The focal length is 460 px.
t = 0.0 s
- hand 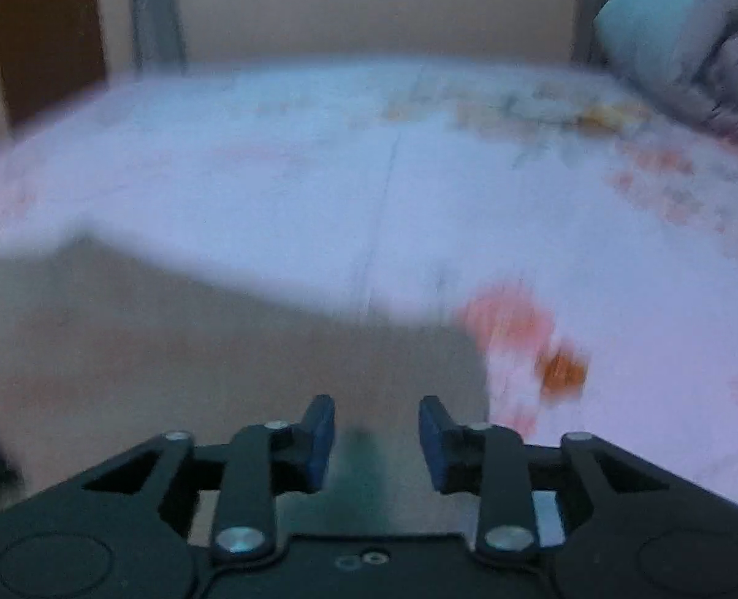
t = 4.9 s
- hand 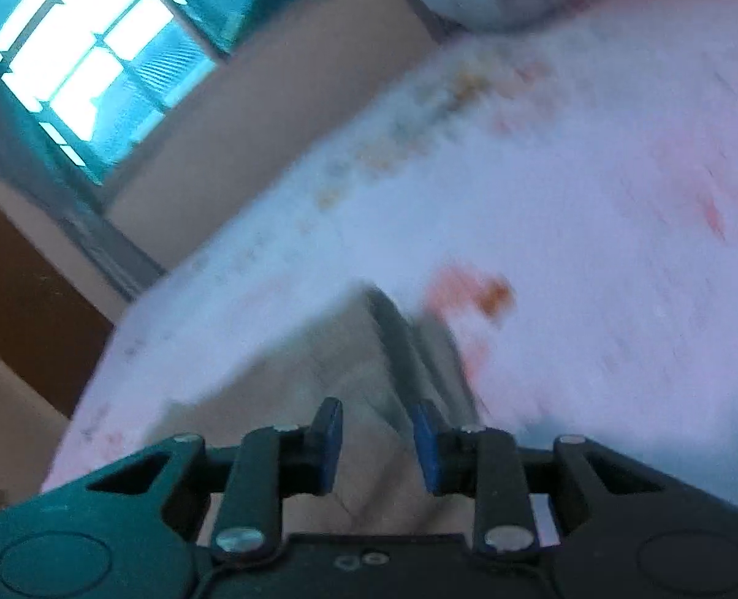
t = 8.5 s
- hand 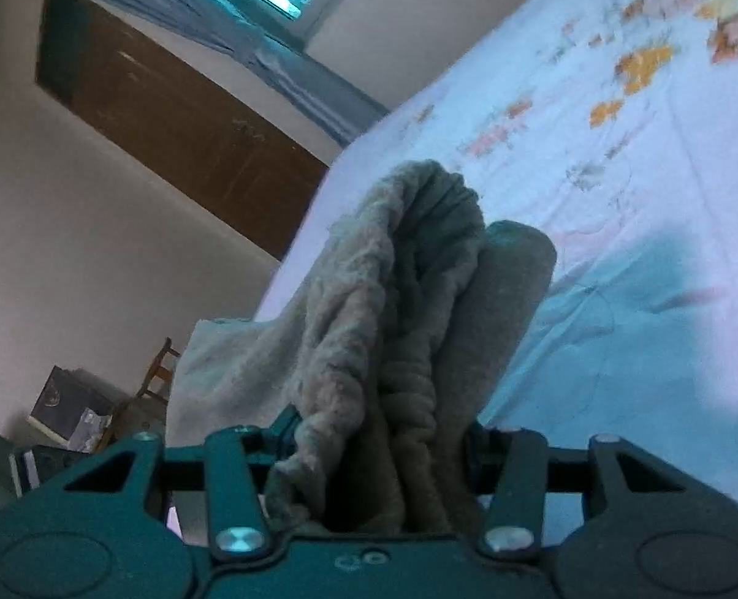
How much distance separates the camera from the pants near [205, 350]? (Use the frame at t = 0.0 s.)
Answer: 0.20 m
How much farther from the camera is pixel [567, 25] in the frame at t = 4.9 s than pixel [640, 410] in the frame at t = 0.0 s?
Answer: 0.44 m
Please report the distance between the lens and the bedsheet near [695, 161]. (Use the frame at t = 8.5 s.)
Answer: 0.23 m
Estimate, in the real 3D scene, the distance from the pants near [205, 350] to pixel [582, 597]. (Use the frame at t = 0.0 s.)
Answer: 0.19 m
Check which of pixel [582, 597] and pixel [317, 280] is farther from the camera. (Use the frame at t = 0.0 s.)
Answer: pixel [317, 280]
